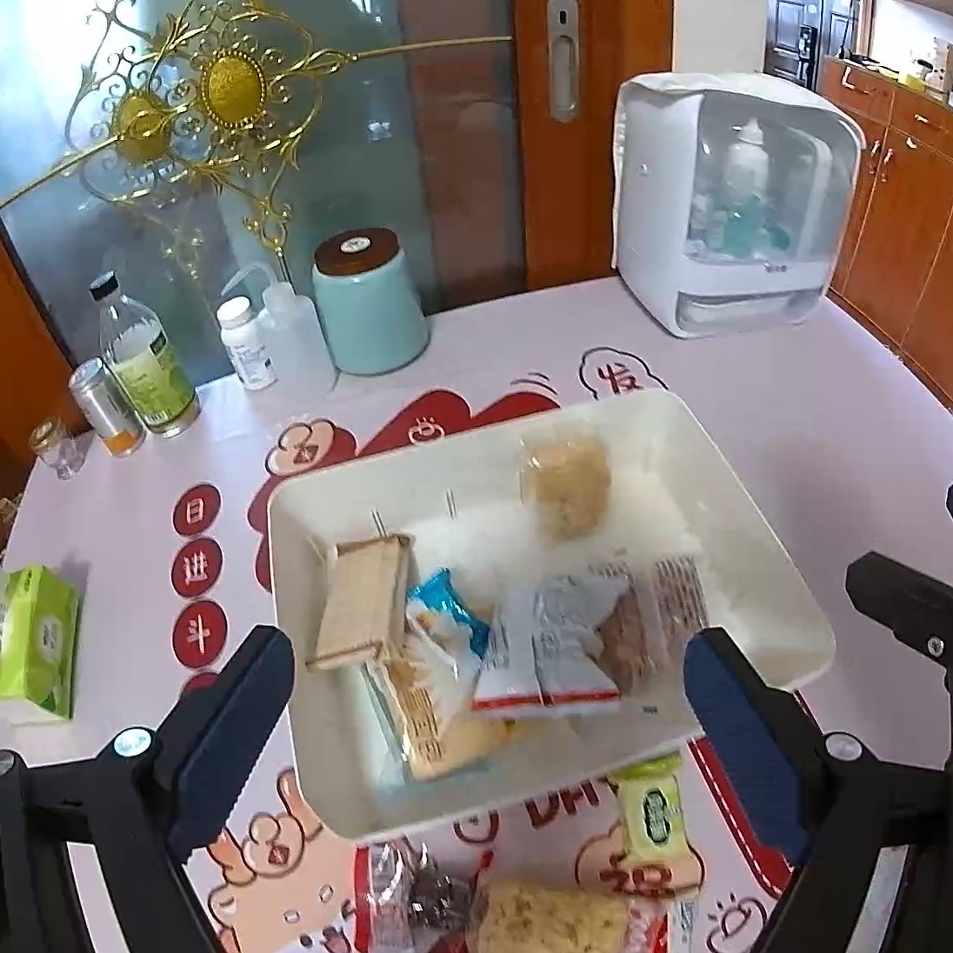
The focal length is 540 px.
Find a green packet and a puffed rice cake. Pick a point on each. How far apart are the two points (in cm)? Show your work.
Green packet: at (652, 814), depth ~ 27.1 cm
Puffed rice cake: at (565, 483), depth ~ 38.7 cm
Gap in the image plane ~ 20.7 cm
Depth gap = 38.7 - 27.1 = 11.6 cm
Total distance = sqrt(gap in the image plane**2 + depth gap**2) = sqrt(20.7**2 + 11.6**2) = 23.7 cm
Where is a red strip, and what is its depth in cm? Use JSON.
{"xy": [548, 648], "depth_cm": 29.6}
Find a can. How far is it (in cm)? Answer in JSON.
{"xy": [105, 406], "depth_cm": 47.2}
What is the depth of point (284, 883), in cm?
26.4
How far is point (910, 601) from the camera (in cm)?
9.9
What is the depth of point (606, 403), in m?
0.39
